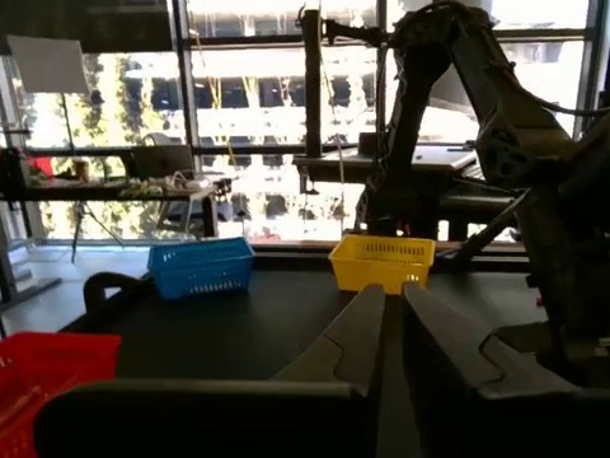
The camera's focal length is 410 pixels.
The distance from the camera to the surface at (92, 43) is 3.17 m.
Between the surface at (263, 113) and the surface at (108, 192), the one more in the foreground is the surface at (108, 192).
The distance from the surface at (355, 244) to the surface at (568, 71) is 3.02 m.
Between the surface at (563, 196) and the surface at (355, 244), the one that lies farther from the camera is the surface at (355, 244).
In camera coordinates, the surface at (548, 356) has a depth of 0.27 m.
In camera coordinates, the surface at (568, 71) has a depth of 2.80 m.
